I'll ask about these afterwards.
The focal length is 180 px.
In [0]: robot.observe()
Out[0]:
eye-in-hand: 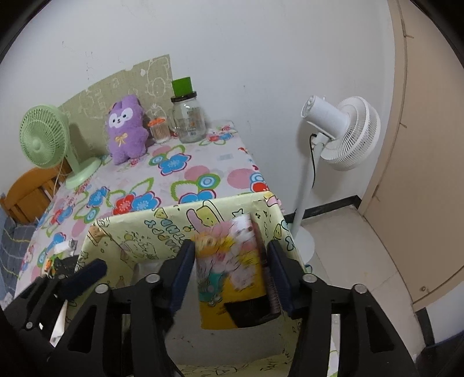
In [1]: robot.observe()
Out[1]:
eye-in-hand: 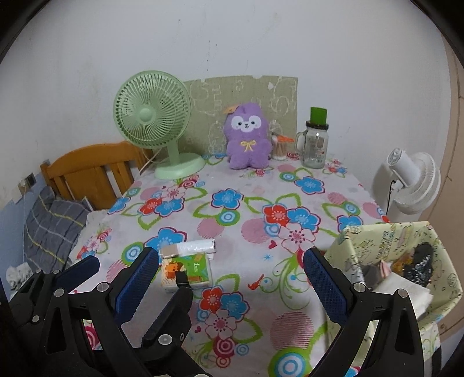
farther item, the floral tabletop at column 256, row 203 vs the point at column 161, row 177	point at column 161, row 177
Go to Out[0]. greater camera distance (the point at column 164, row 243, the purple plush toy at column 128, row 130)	purple plush toy at column 128, row 130
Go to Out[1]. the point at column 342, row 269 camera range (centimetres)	15.7
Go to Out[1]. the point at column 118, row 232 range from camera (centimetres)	33.8
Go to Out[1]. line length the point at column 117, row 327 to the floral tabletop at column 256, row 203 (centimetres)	36.2
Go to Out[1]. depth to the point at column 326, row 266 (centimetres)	8.4
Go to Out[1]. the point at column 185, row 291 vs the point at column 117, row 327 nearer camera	point at column 117, row 327
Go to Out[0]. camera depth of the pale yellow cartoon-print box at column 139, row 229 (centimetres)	16.3
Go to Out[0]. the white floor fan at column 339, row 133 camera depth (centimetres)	48.2
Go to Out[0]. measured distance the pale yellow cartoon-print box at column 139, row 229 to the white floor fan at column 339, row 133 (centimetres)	60.5
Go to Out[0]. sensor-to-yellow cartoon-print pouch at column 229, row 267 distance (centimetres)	10.3
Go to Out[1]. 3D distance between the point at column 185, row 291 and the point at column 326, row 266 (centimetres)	8.6
